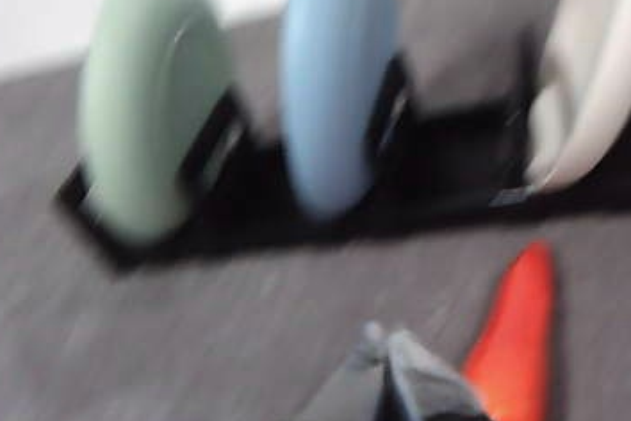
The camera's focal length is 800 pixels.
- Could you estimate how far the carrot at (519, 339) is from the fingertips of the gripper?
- about 25.9 cm
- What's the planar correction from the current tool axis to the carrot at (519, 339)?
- right: 6.3 cm, then down: 12.9 cm
